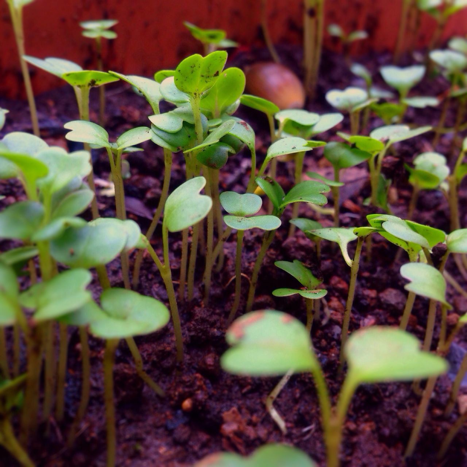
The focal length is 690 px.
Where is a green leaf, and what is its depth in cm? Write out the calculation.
Position in the image: (389, 357)
Endpoints: (344, 350), (447, 365)
Size in the image = √((447 − 344)² + (365 − 350)²) = 104 px
True size ≈ 1.9 cm
Depth = focal length × true size / size in the image = 690 × 1.9 / 104 = 12.6 cm
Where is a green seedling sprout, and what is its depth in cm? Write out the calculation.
Position in the image: (195, 90)
Endpoints: (189, 299), (198, 54)
Size in the image = √((198 − 189)² + (299 − 54)²) = 245 px
True size ≈ 6.0 cm
Depth = focal length × true size / size in the image = 690 × 6.0 / 245 = 16.9 cm
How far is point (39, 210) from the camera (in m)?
0.145
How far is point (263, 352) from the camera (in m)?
0.121
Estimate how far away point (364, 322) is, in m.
0.194
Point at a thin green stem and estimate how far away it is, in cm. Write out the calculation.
Position in the image: (83, 385)
Endpoints: (71, 445), (85, 328)
Size in the image = √((85 − 71)² + (445 − 328)²) = 118 px
True size ≈ 2.7 cm
Depth = focal length × true size / size in the image = 690 × 2.7 / 118 = 15.8 cm
